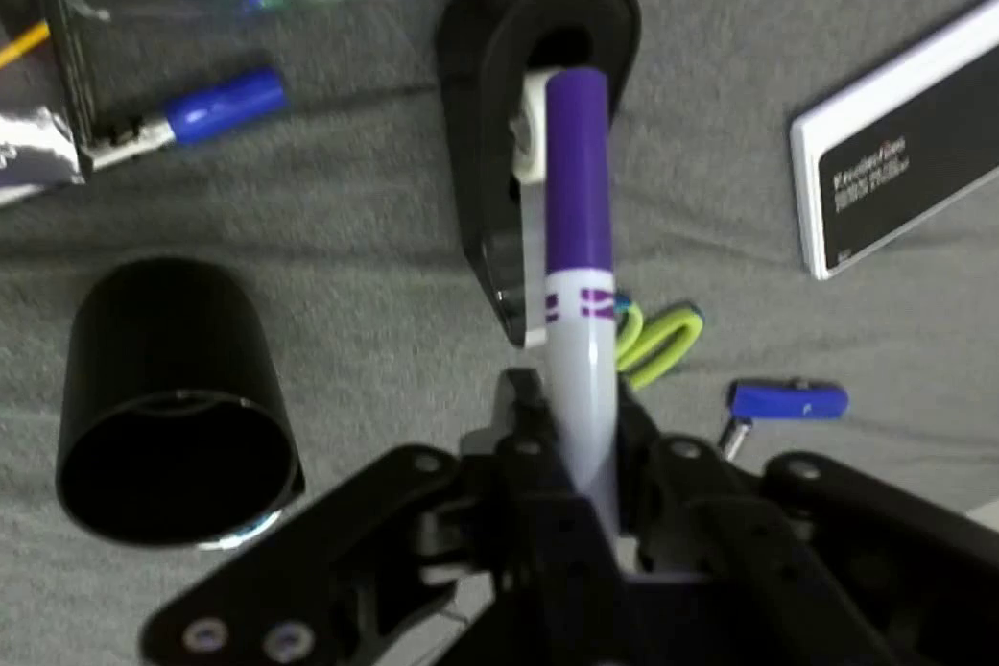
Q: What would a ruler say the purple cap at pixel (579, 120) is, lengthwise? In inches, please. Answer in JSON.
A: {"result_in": 1.7}
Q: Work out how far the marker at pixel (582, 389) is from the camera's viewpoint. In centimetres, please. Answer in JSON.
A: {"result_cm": 14.3}
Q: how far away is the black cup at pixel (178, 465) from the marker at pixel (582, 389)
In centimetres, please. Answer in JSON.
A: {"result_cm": 21.2}
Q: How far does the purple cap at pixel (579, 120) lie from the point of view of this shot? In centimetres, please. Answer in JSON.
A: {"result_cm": 15.1}
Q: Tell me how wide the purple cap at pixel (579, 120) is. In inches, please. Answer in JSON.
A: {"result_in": 0.5}
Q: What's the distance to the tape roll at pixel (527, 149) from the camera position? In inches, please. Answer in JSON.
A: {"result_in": 10.9}
